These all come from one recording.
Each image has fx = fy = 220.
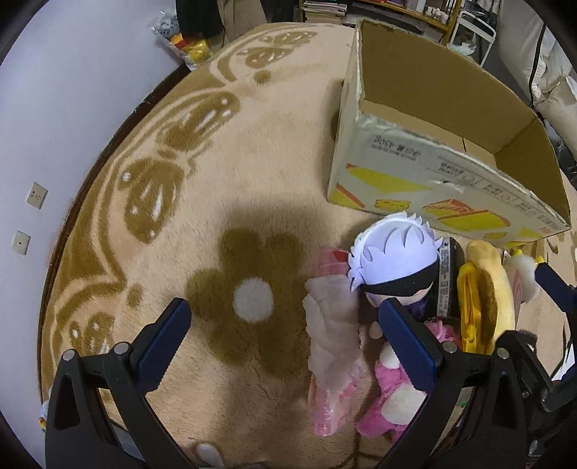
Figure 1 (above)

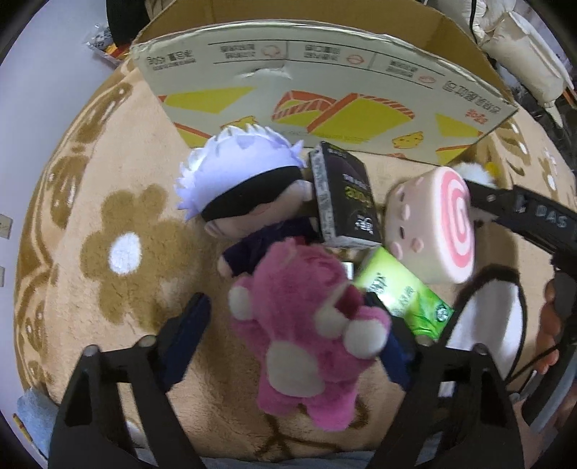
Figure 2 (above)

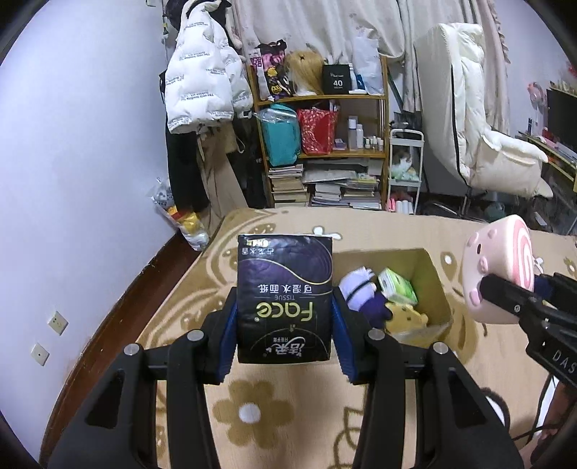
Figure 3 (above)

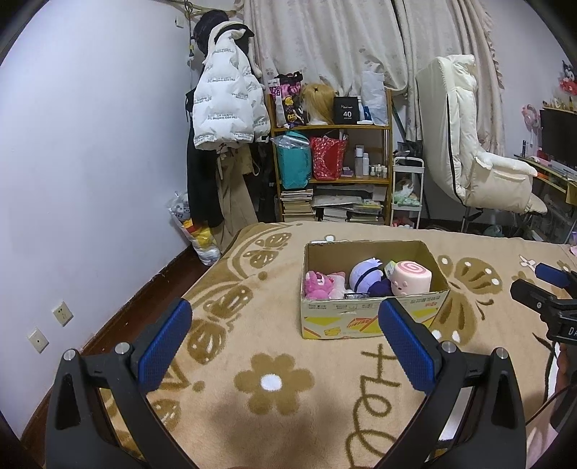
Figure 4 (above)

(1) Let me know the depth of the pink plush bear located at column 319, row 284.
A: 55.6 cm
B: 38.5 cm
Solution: B: 38.5 cm
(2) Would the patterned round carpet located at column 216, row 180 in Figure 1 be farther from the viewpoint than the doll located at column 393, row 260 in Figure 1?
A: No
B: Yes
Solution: B: Yes
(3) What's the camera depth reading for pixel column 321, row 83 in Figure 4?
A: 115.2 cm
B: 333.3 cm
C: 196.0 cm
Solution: A: 115.2 cm
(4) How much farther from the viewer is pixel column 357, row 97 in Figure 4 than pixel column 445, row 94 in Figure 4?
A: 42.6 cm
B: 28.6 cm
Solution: A: 42.6 cm
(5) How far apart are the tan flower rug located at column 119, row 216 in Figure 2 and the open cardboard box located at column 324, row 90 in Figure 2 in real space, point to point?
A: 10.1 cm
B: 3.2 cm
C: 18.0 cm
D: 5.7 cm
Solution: C: 18.0 cm
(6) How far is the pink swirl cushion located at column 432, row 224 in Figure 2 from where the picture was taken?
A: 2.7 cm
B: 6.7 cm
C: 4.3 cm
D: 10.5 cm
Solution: D: 10.5 cm
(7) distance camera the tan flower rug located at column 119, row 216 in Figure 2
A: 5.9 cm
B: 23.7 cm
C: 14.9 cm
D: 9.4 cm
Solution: C: 14.9 cm
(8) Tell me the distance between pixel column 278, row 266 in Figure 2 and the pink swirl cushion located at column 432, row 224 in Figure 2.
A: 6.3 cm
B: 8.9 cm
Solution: B: 8.9 cm
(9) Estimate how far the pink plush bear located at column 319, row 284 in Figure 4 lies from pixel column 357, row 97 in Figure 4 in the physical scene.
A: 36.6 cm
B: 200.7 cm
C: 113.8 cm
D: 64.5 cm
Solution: C: 113.8 cm
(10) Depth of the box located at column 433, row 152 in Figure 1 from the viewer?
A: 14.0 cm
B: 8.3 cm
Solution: B: 8.3 cm
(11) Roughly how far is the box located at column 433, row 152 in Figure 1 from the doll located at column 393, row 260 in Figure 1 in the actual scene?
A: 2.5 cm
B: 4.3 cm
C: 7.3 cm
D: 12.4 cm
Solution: C: 7.3 cm
